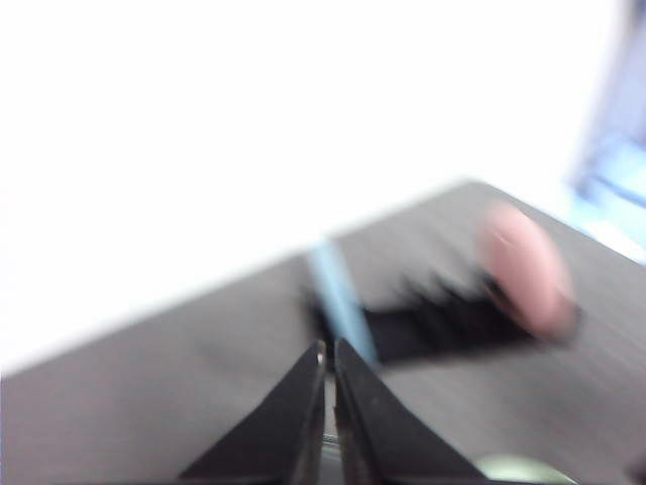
**Tell me the distance from the viewpoint to the blurred dish rack at [434, 323]. A rough figure will do.**
Approximately 75 centimeters.

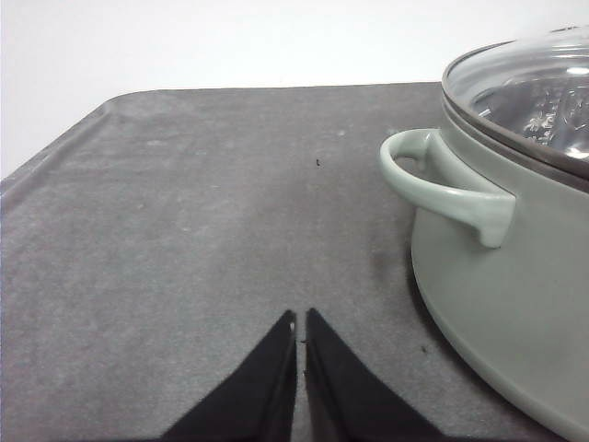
**Tell me the distance from the viewpoint to the bare bench at [183, 230]. A rough figure will do.**
Approximately 37 centimeters.

